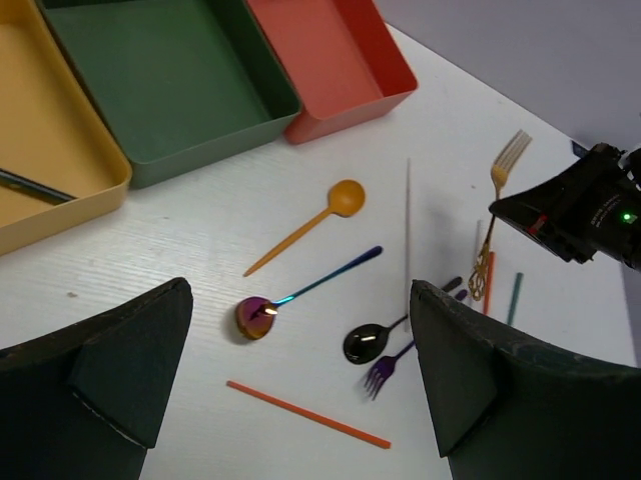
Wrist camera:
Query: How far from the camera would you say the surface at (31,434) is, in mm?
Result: 68 mm
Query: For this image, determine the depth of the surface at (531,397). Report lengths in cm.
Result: 6.4 cm
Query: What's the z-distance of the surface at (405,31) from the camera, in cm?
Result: 60.4 cm
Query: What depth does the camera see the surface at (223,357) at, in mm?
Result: 361 mm
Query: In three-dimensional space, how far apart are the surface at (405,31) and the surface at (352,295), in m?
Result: 0.431 m
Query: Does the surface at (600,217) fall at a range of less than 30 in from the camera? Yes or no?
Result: Yes
